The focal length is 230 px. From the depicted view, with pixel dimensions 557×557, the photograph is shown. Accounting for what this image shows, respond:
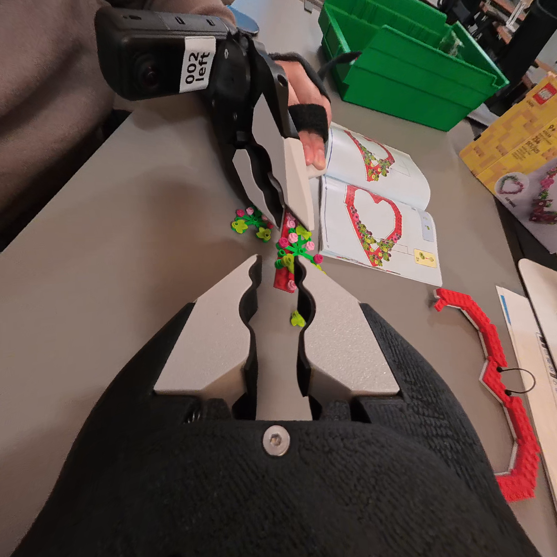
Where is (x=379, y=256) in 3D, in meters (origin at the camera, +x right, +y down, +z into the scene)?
(0.121, -0.027, 0.279)

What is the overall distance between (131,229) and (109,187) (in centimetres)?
4.8

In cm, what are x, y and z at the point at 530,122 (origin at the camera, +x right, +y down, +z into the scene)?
(40.2, -24.8, 37.2)

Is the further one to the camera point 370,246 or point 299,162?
point 370,246

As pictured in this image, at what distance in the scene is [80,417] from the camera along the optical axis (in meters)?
0.142

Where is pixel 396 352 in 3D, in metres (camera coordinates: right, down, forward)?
(0.037, 0.024, 0.074)

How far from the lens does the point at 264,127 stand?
0.172 meters

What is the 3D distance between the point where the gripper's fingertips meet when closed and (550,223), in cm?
53.7

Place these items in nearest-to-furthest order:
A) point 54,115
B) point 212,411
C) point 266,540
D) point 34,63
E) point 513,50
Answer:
point 266,540 < point 212,411 < point 34,63 < point 54,115 < point 513,50

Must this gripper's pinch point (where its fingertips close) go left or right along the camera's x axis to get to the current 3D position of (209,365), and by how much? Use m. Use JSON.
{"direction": "left", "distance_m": 0.021}

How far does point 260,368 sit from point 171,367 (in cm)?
12.6

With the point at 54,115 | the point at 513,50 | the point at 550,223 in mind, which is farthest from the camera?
the point at 513,50

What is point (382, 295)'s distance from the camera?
25.8 centimetres

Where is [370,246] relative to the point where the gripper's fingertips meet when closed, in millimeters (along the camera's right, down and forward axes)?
(111, -25, 128)

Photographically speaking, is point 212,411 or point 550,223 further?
point 550,223

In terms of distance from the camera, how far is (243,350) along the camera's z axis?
7.5cm

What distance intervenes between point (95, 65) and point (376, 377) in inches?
12.29

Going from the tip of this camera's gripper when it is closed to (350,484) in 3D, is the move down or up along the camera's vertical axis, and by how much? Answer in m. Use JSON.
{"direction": "down", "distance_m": 0.052}

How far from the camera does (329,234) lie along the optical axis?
0.865 feet

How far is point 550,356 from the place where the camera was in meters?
0.303

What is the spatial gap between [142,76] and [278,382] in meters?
0.244

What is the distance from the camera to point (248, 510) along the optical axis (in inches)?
1.61

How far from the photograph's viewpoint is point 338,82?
0.419 meters

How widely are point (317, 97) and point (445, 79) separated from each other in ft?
1.201

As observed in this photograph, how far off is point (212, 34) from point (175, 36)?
3.6 centimetres

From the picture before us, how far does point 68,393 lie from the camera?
14.5 centimetres
